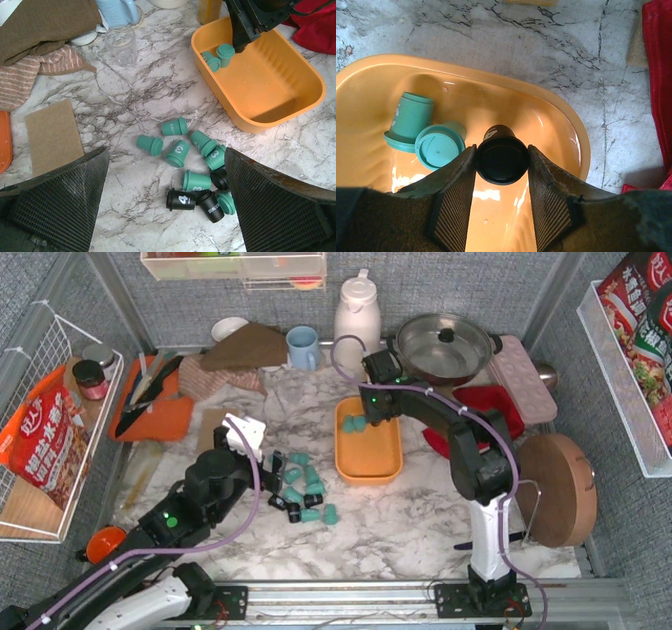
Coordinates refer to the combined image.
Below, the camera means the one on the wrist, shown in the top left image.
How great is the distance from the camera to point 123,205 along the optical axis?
13.85 inches

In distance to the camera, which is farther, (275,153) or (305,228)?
(275,153)

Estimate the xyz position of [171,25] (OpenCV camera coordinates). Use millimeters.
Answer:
(10, -253, 512)

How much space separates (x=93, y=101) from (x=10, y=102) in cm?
17.7

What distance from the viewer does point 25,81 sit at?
1.441ft

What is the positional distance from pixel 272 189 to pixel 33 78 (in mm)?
507

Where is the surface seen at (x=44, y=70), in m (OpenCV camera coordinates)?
(-0.287, -0.130, 0.472)

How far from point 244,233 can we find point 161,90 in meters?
0.36

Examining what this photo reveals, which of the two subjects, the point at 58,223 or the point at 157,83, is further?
the point at 157,83

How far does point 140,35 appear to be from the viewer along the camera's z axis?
50.8 centimetres

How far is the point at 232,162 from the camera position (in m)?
0.13

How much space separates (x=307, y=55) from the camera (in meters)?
0.44

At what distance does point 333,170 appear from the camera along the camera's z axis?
1.131ft

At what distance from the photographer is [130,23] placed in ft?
1.70

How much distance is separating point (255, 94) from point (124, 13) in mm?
350

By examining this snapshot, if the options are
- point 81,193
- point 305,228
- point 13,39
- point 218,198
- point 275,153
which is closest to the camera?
point 305,228

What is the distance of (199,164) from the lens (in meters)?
0.37
